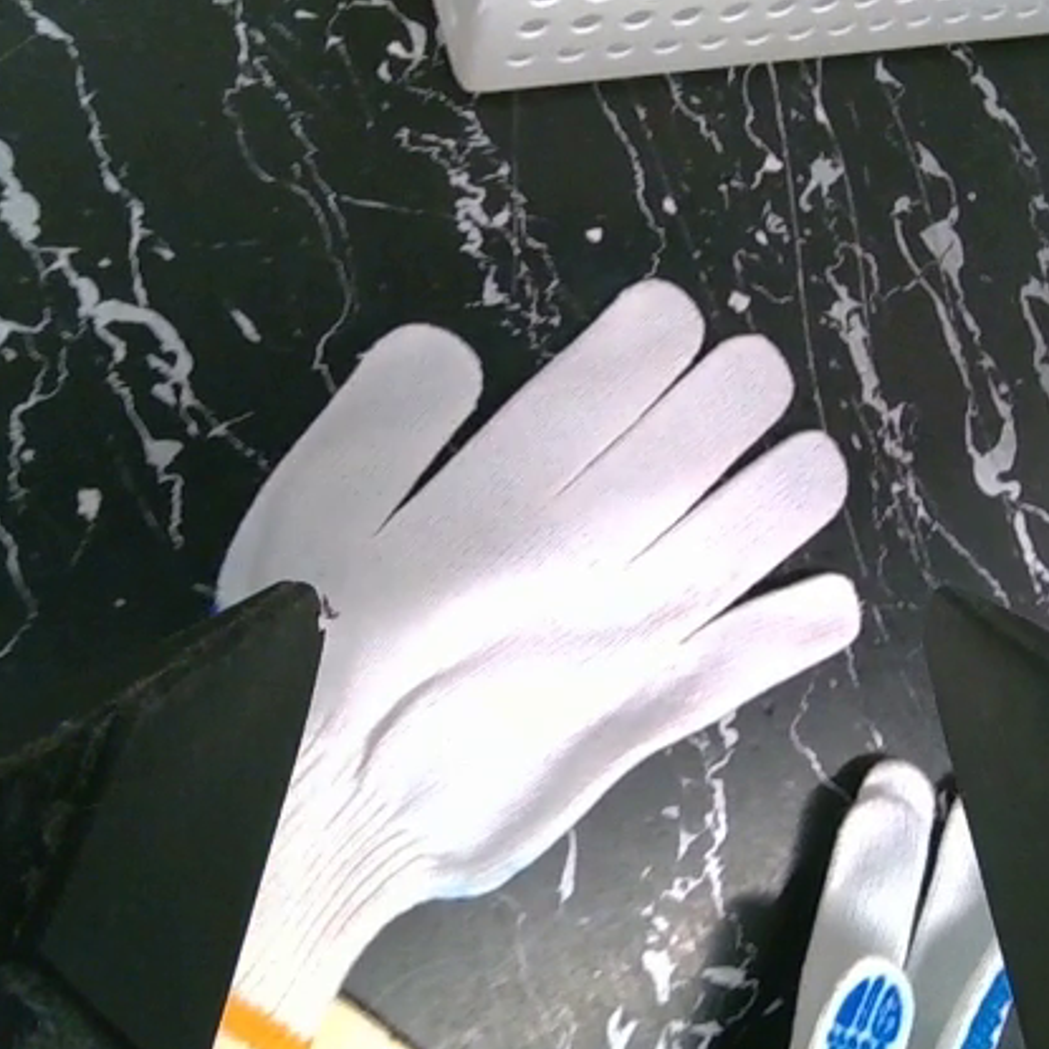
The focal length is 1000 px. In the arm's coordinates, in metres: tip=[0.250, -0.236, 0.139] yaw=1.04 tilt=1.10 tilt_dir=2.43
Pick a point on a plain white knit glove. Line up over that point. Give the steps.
Plain white knit glove: pixel (534, 625)
Going straight down, the gripper lands at: (476, 638)
Error right in the picture ≈ 0.015 m
Error up in the picture ≈ 0.003 m
Picture right, in the arm's axes = (cos(yaw), sin(yaw)) = (cos(1.04), sin(1.04)) = (0.506, 0.862)
Picture up, in the arm's axes = (-sin(yaw), cos(yaw)) = (-0.862, 0.506)
Move = error right × picture right + error up × picture up = 0.015 × (0.506, 0.862) + 0.003 × (-0.862, 0.506) = (0.005, 0.014) m
Goal = tip + move = (0.250, -0.236) + (0.005, 0.014) = (0.255, -0.222) m
Length of the move = √(0.005² + 0.014²) = 0.015 m
Lined up to begin with (within 0.02 m)? 0.015 < 0.02, so yes
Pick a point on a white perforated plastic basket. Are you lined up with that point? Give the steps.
White perforated plastic basket: pixel (547, 1)
Going straight down, the gripper lands at: (476, 638)
Error right in the picture ≈ 0.004 m
Error up in the picture ≈ 0.155 m
Picture right, in the arm's axes = (cos(yaw), sin(yaw)) = (cos(1.04), sin(1.04)) = (0.506, 0.862)
Picture up, in the arm's axes = (-sin(yaw), cos(yaw)) = (-0.862, 0.506)
Move = error right × picture right + error up × picture up = 0.004 × (0.506, 0.862) + 0.155 × (-0.862, 0.506) = (-0.132, 0.082) m
Goal = tip + move = (0.250, -0.236) + (-0.132, 0.082) = (0.118, -0.154) m
Length of the move = √((-0.132)² + 0.082²) = 0.155 m
Lined up (within 0.02 m)? 0.155 ≥ 0.02, so no
